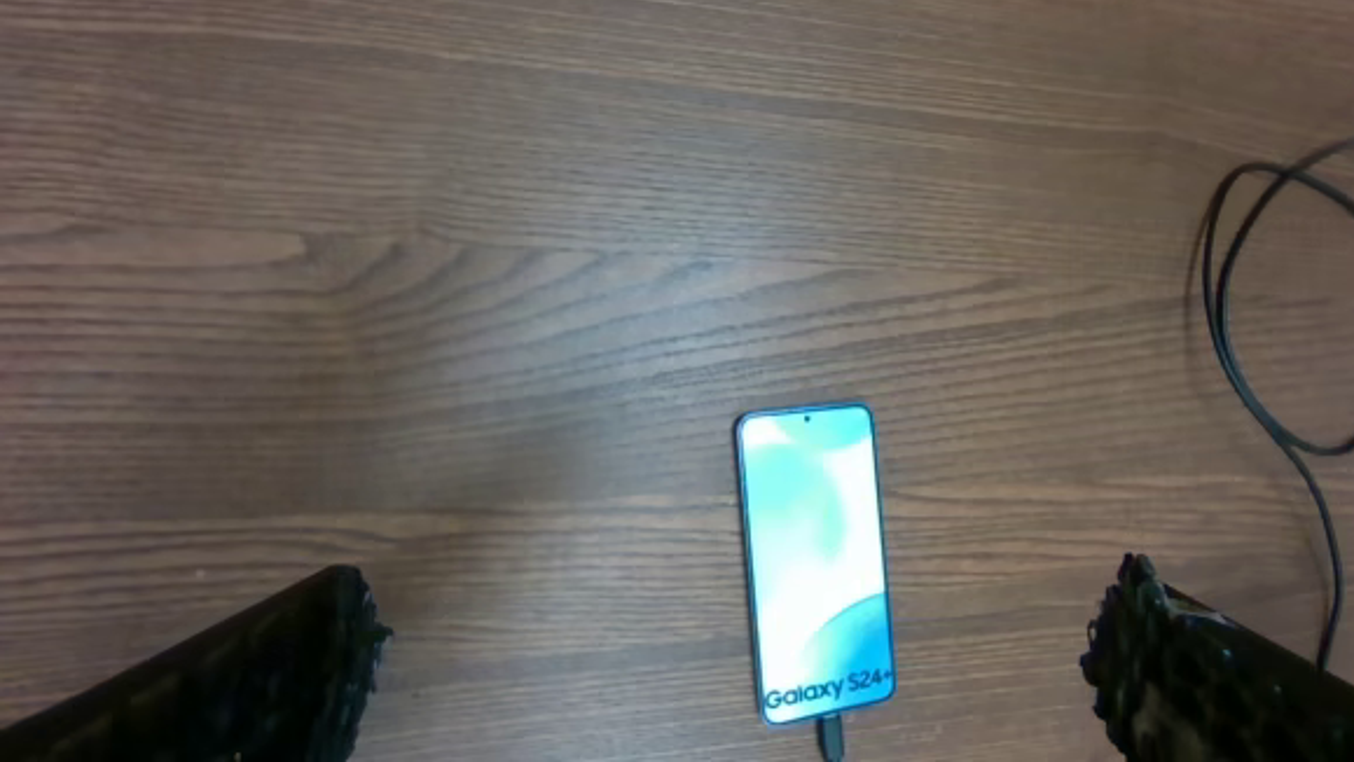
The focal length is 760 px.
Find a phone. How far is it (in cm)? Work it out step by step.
Location: (807, 454)
Edges: (802, 409), (829, 714)
Size in the image = √((829 − 802)² + (714 − 409)²) = 306 px
Actual size ≈ 15.8 cm
Depth = focal length × actual size ÷ size in the image = 760 × 15.8 ÷ 306 = 39.2 cm
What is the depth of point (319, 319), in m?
0.336
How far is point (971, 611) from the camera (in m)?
0.430
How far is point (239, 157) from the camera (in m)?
0.330
